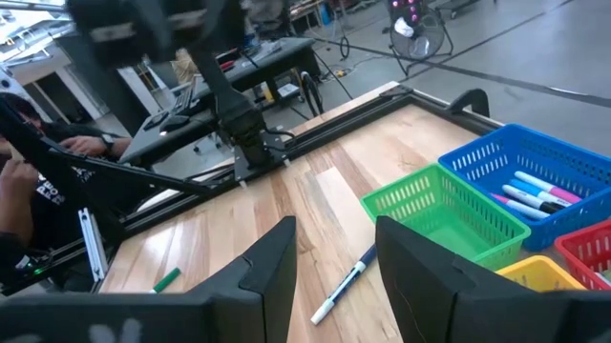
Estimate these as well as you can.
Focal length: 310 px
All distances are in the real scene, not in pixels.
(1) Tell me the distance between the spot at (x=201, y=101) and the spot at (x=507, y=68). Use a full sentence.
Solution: The spot at (x=507, y=68) lies at a distance from the spot at (x=201, y=101) of about 246.8 centimeters.
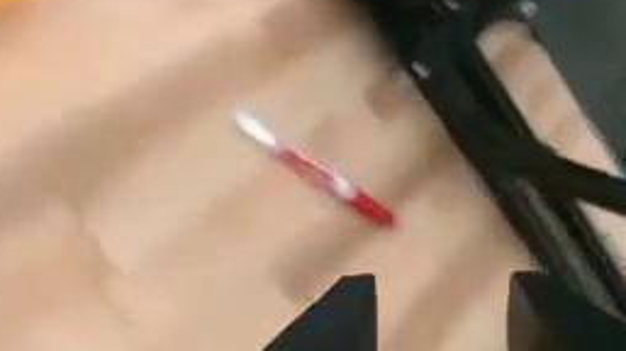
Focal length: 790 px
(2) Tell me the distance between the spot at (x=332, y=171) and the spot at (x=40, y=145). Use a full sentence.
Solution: The spot at (x=40, y=145) lies at a distance from the spot at (x=332, y=171) of about 19.6 centimeters.
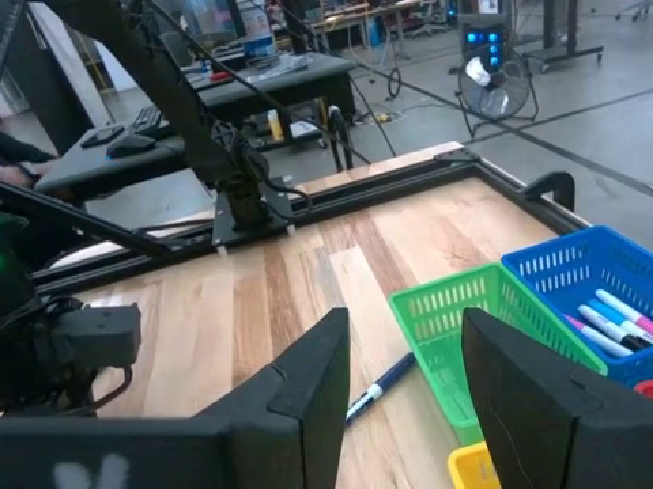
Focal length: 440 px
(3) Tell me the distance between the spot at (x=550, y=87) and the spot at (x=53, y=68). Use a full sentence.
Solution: The spot at (x=53, y=68) lies at a distance from the spot at (x=550, y=87) of about 407.7 centimeters.
